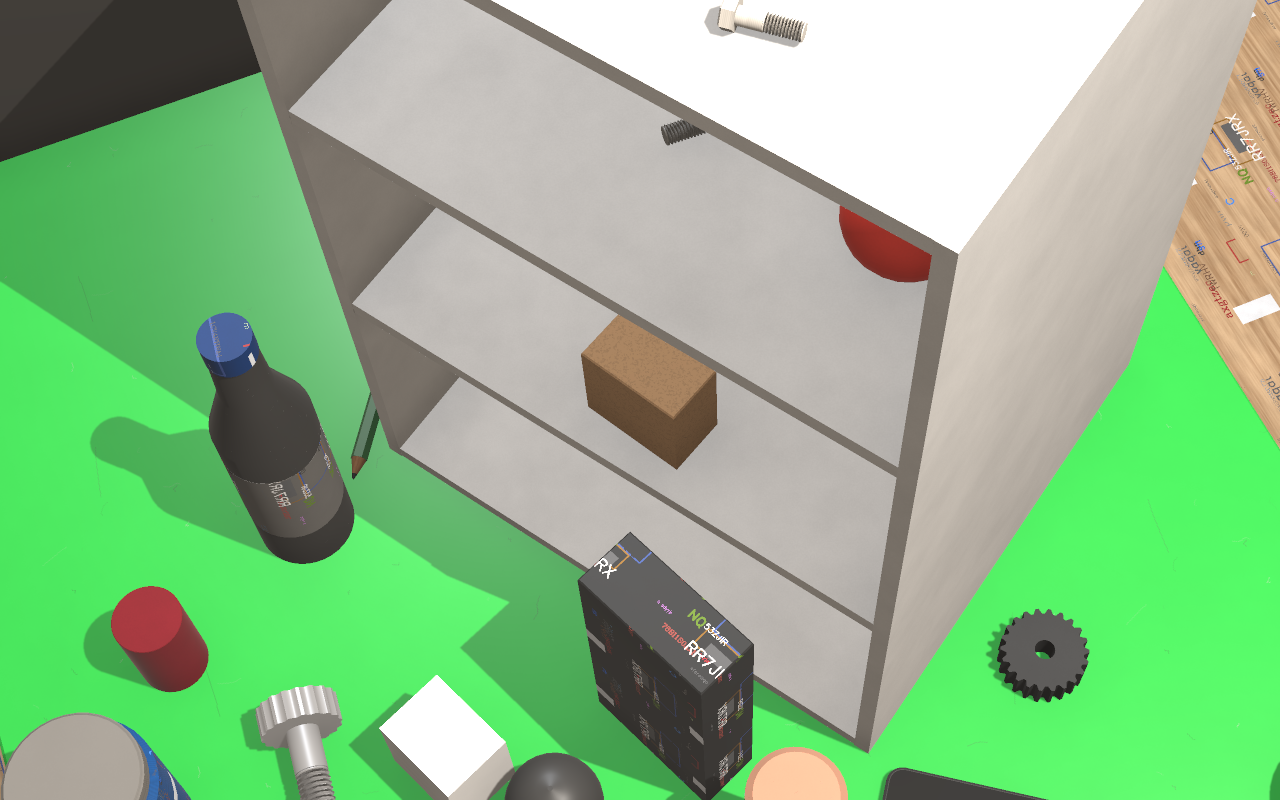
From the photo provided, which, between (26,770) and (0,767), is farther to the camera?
(0,767)

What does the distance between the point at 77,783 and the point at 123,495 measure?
0.840ft

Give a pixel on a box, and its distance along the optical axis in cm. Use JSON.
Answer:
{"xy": [650, 390], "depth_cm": 101.4}

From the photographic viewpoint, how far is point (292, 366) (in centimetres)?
131.6

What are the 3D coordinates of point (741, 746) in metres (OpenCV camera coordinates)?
(0.057, 0.196, 1.137)

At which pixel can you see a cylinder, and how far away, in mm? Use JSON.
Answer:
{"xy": [160, 638], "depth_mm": 1158}

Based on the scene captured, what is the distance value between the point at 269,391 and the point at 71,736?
21.3cm

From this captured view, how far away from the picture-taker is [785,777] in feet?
3.39

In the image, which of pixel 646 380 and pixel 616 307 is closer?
pixel 616 307

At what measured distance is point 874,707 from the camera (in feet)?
3.63

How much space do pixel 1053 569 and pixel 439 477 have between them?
38.5cm

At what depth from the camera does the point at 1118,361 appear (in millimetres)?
1236

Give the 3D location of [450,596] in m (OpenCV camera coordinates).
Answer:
(-0.116, 0.121, 1.235)

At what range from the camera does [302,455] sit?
3.743 ft

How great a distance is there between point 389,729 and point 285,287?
0.35m

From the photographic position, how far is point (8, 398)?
51.73 inches

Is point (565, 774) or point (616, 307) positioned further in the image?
point (565, 774)

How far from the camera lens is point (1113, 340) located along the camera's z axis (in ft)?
3.82

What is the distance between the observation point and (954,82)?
0.73 m
